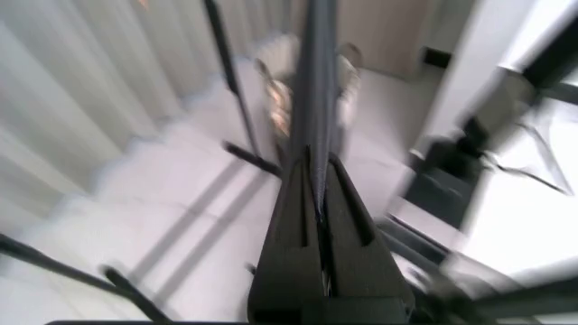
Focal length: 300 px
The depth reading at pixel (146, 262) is 114 centimeters.
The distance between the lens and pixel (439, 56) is 168 centimeters.
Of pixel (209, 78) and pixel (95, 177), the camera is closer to pixel (95, 177).
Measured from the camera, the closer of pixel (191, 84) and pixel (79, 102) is pixel (79, 102).
